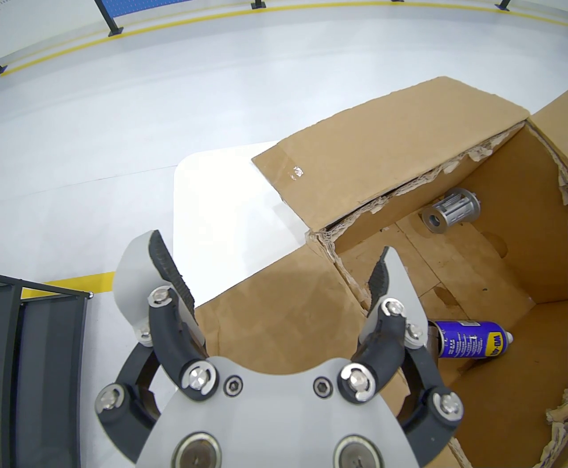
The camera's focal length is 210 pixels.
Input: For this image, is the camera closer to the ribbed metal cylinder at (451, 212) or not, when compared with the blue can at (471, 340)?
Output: nope
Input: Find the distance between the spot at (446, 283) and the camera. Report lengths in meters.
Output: 0.297 m
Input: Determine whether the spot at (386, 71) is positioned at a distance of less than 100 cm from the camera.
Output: nope
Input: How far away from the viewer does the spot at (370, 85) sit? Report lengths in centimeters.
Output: 144.4 cm
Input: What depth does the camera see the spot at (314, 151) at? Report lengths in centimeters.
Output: 20.0 cm
